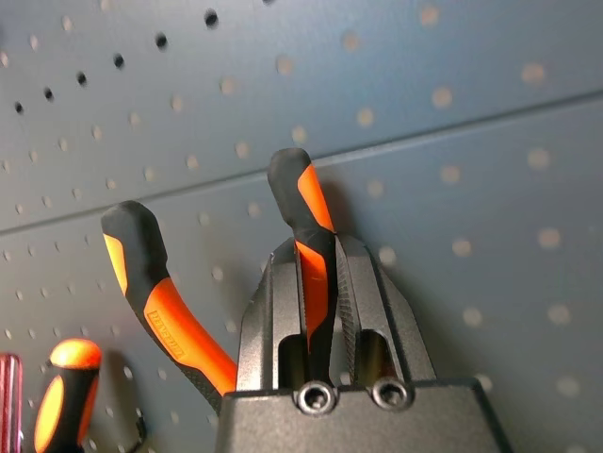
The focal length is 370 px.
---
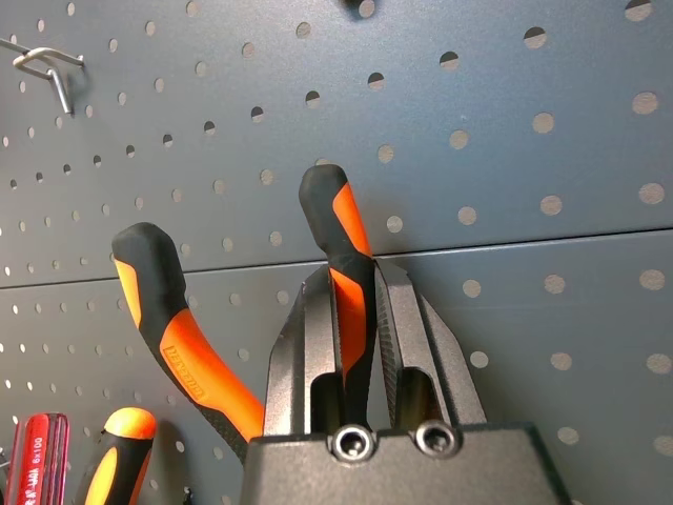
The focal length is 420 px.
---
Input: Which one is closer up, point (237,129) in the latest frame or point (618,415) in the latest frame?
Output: point (618,415) in the latest frame
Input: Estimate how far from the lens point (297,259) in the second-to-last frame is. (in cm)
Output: 10.2
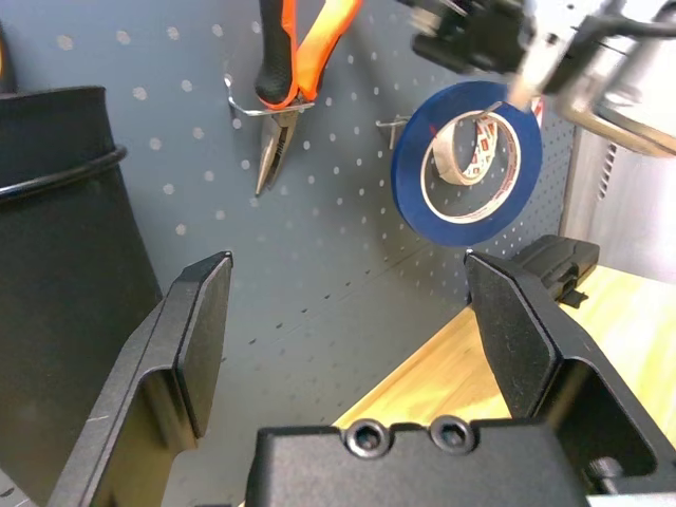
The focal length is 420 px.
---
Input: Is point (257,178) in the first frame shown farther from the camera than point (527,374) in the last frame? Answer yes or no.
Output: Yes
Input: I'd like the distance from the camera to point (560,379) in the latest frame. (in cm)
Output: 8.1
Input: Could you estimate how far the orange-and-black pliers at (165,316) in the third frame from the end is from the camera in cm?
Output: 10.2
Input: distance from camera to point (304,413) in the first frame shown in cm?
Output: 6.0
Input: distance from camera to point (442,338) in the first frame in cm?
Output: 11.9
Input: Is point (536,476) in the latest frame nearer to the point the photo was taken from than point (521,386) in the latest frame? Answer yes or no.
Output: Yes
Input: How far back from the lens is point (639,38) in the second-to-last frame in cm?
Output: 10.3
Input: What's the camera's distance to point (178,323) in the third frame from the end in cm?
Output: 10.3
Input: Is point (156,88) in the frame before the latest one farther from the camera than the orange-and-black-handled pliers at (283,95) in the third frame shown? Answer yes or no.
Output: No
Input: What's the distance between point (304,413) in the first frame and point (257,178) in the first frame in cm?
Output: 8.9
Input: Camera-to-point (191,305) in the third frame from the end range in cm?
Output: 15.8
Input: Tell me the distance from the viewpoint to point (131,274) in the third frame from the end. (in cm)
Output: 10.2
